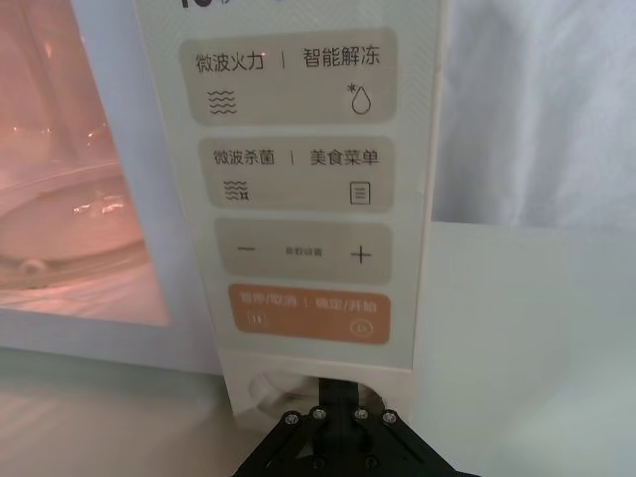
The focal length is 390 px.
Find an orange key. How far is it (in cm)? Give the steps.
Pixel: (308, 312)
Opposite edges: (231, 308), (390, 320)
Apparent span = sqrt((390 - 231)^2 + (320 - 308)^2) = 159 px
Real span ≈ 5.9 cm
Distance = focal length * real span / apparent span = 390 * 5.9 / 159 = 14.5 cm
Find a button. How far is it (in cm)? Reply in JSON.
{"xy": [284, 390], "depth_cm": 16.8}
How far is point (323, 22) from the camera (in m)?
0.10
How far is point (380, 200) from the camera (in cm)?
11.6
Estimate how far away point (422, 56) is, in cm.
9.6
